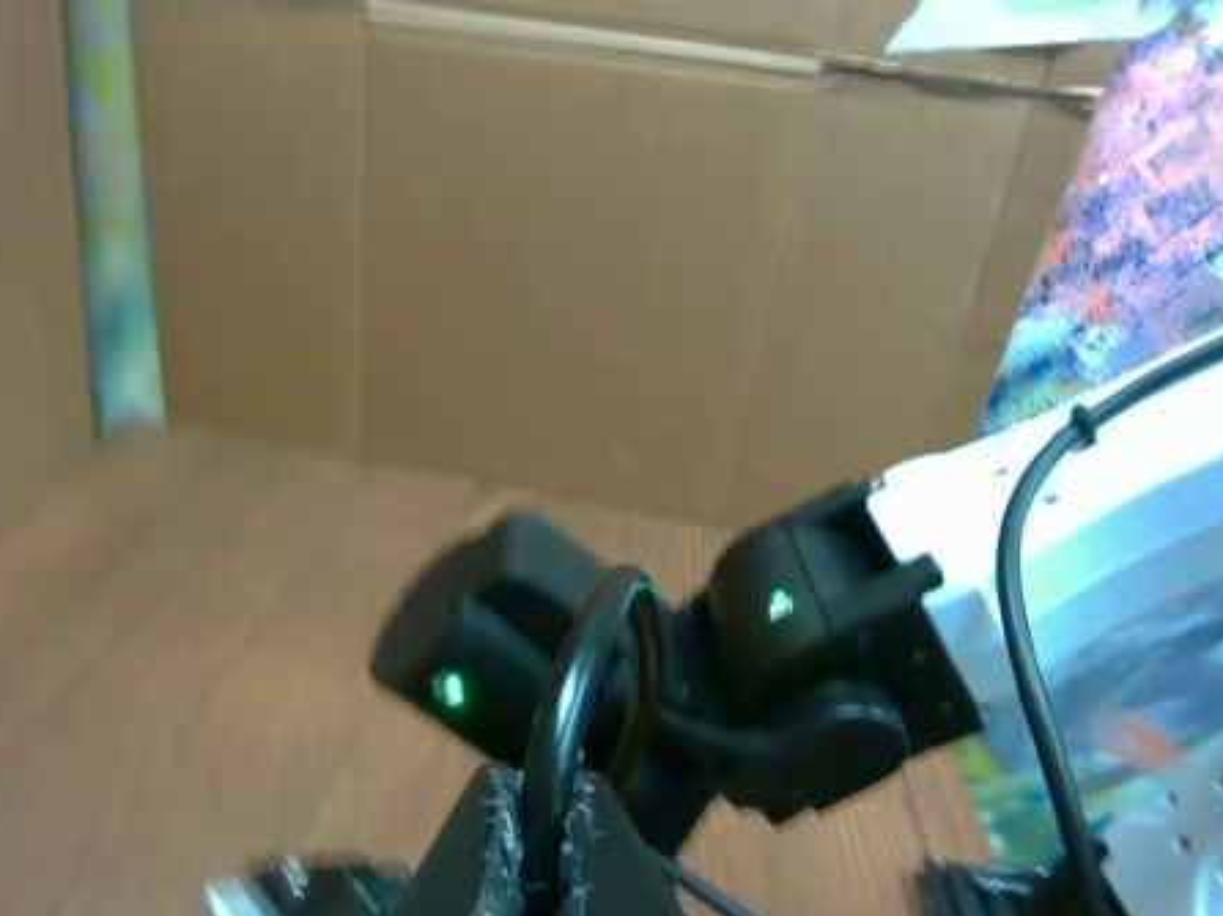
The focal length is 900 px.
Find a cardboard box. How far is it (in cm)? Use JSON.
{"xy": [585, 256], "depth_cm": 80.0}
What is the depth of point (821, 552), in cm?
27.4
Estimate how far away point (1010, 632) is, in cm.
24.0
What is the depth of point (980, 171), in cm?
72.5
